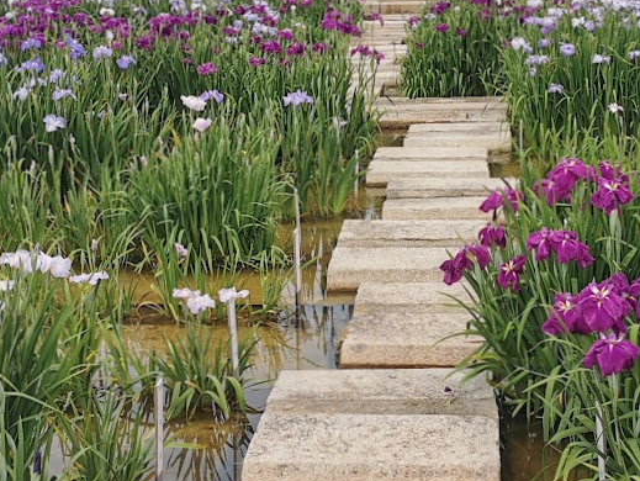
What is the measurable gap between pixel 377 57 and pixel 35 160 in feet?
6.92

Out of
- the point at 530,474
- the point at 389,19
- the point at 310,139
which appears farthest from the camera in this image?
the point at 389,19

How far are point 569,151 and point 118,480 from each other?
7.14 ft

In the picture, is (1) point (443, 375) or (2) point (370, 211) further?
(2) point (370, 211)

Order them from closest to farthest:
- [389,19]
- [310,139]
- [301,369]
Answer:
[301,369] → [310,139] → [389,19]

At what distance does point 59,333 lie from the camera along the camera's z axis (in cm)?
272

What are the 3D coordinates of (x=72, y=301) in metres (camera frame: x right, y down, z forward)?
(-0.64, 0.16, 3.01)

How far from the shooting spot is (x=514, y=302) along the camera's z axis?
305 centimetres

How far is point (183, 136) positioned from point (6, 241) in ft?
3.97

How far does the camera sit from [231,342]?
3.24m

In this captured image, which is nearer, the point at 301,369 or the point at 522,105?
the point at 301,369

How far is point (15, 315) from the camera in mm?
2677

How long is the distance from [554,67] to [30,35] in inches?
102

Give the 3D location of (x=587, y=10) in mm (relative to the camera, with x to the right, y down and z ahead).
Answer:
(1462, -1256, 6061)

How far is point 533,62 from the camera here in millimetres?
5339

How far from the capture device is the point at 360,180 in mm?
5564

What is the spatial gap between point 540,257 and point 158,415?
1.04 metres

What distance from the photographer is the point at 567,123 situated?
17.1 ft

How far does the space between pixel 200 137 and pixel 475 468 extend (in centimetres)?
213

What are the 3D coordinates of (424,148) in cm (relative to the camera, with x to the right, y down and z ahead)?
(55, -48, 589)

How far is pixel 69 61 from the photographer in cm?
522

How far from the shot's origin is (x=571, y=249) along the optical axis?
271 cm
